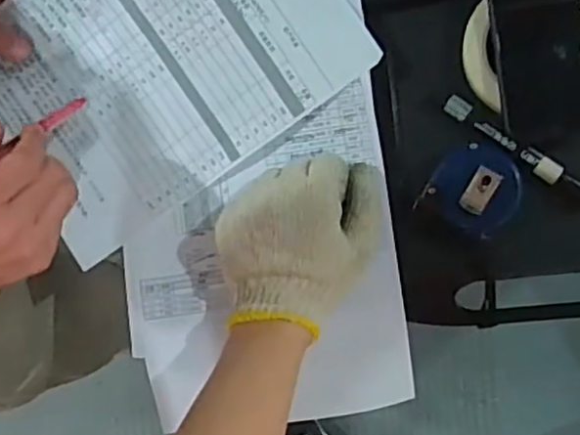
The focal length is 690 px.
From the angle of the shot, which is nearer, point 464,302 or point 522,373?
point 464,302

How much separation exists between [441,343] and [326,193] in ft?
3.25

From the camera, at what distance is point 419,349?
141.2 centimetres

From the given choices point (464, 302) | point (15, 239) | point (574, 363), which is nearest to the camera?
point (15, 239)

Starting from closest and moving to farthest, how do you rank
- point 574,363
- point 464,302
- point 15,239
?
point 15,239, point 464,302, point 574,363

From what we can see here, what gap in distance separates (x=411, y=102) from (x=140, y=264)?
0.25 metres

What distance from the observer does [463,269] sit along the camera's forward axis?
0.52 m

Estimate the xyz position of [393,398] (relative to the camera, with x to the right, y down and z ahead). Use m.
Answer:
(0.086, 0.148, 0.562)

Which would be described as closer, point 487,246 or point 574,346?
point 487,246

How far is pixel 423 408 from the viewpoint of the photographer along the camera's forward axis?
4.624ft

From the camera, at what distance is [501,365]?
4.514 ft

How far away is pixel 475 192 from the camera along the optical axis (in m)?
0.50

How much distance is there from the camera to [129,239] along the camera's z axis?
1.873ft

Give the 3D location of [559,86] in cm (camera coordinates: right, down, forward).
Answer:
(20.3, -9.9, 50.4)

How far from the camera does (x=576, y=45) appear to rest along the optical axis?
49.5 centimetres

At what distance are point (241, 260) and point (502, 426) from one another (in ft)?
3.49

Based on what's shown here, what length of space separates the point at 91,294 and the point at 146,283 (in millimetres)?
224

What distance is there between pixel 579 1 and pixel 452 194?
0.556ft

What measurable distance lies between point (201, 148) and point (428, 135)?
0.18 meters

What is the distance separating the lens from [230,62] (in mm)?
549

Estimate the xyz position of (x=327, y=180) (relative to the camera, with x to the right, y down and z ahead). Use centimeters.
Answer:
(2.8, -2.7, 50.1)

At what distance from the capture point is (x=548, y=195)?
0.51m
